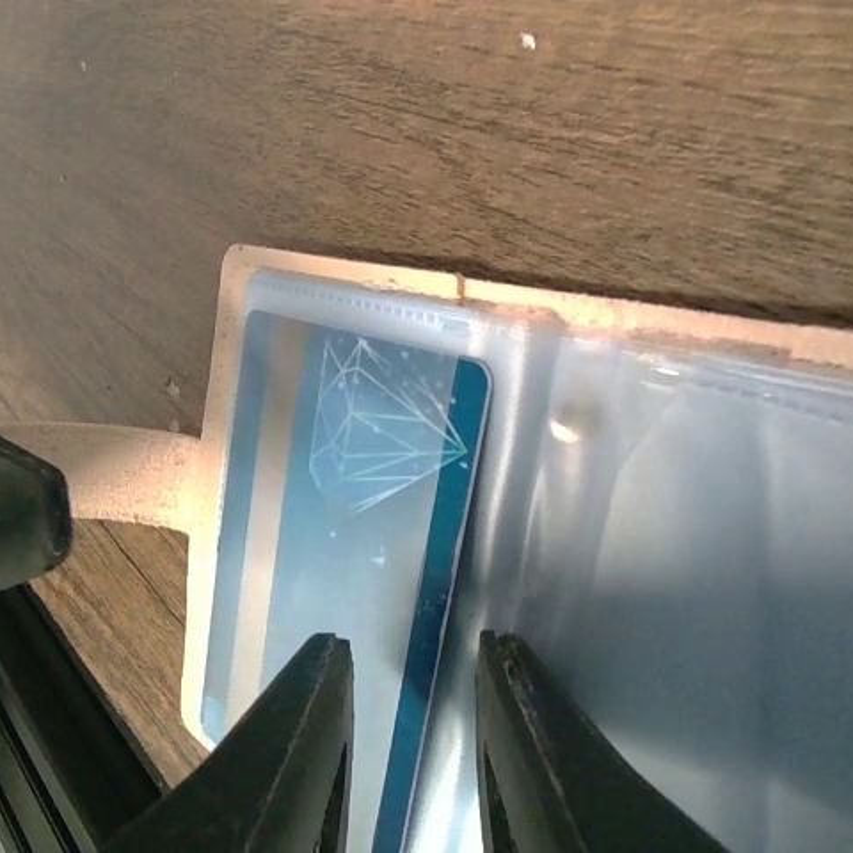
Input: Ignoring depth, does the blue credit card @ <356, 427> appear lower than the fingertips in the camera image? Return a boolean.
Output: False.
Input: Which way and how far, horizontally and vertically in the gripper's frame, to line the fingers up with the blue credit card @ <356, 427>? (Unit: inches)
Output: Left: 0.4 inches and up: 1.0 inches.
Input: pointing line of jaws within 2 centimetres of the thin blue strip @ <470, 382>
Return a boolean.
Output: false
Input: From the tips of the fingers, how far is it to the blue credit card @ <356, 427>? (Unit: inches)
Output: roughly 1.5 inches
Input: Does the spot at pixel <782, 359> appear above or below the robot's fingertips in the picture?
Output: Above.
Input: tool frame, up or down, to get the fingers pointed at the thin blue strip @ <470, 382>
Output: Up.
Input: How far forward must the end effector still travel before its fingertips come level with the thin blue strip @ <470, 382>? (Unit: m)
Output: Approx. 0.014 metres.
